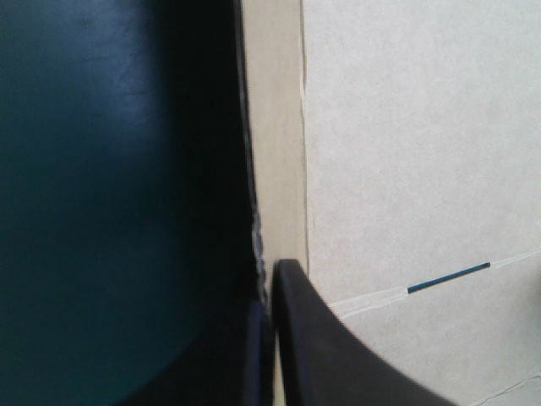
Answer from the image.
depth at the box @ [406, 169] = 8.3 inches
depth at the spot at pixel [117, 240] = 6.4 inches
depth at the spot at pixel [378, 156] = 8.0 inches
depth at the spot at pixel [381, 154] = 8.0 inches
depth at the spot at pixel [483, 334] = 10.4 inches
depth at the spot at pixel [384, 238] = 8.5 inches
